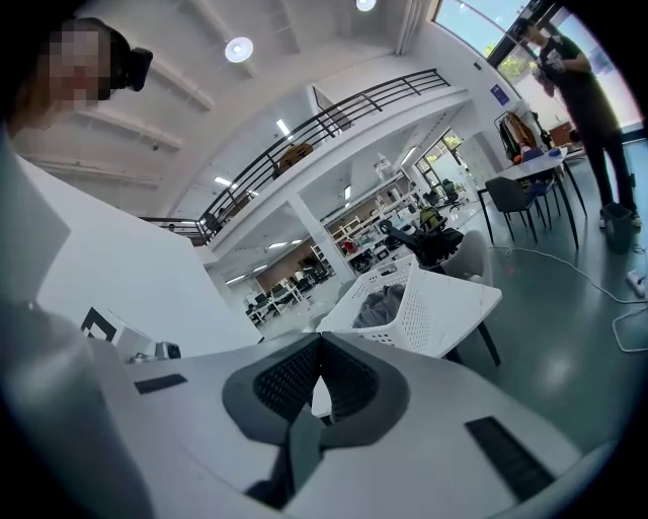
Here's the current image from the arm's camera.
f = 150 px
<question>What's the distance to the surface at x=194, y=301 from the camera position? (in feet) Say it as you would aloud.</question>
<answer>three feet</answer>
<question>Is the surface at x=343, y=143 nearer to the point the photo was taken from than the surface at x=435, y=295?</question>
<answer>no</answer>
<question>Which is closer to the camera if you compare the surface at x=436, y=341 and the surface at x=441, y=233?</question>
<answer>the surface at x=436, y=341</answer>
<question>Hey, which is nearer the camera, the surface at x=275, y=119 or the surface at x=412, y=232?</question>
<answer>the surface at x=412, y=232</answer>
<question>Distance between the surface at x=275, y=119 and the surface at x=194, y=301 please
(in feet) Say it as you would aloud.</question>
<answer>nineteen feet</answer>
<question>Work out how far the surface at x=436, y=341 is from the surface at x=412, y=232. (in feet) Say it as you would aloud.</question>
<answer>ten feet</answer>
